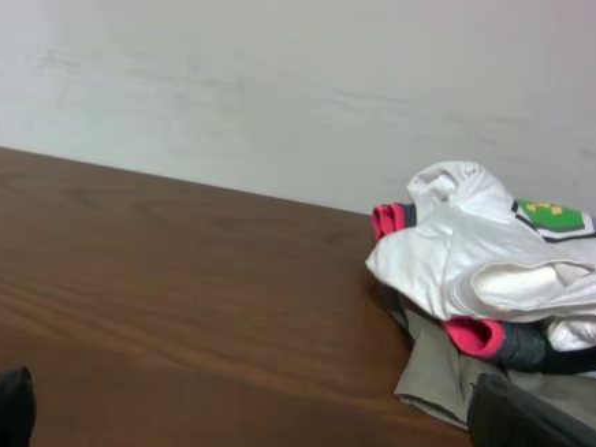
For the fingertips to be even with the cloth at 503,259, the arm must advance 8.9 in.
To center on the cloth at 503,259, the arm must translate right.
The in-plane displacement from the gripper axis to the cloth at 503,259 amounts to 7.4 in right and 3.0 in down.
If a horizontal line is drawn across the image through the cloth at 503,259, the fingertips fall below it.
